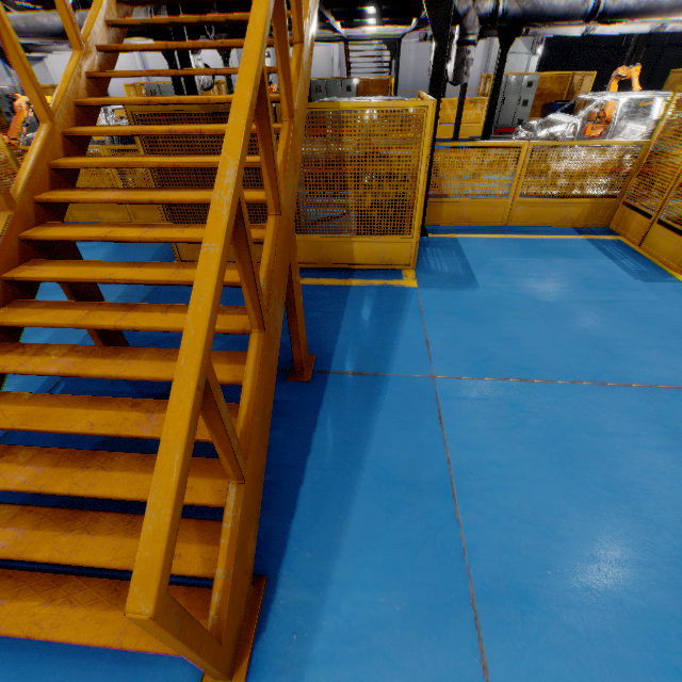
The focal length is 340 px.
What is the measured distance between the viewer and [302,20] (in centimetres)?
295

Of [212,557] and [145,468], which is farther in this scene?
[145,468]

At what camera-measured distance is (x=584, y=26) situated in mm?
10344

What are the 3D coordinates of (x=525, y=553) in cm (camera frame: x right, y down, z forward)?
(124, 143, 229)

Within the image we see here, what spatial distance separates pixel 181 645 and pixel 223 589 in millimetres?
452

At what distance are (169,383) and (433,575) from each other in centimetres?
300

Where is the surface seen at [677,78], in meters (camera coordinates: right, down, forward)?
(14.32, -11.19, 14.52)

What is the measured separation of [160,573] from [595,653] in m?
2.36

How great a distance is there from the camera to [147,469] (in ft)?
7.14

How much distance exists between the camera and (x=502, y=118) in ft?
52.2

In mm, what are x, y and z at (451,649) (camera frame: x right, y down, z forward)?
(623, 1741, 1925)

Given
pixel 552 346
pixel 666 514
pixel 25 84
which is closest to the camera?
pixel 666 514

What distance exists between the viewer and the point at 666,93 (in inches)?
388

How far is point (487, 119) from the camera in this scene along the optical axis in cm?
872

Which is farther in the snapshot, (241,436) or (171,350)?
(171,350)

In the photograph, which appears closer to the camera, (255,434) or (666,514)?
(255,434)

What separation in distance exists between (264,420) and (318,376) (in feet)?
4.70

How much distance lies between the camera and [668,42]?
17.6 meters

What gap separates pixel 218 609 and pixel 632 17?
11773mm

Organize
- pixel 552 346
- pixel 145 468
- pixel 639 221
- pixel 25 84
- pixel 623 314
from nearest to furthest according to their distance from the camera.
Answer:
1. pixel 145 468
2. pixel 25 84
3. pixel 552 346
4. pixel 623 314
5. pixel 639 221

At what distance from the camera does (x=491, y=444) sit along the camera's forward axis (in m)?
2.96

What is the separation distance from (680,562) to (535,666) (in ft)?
4.15

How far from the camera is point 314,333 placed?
4.26 metres
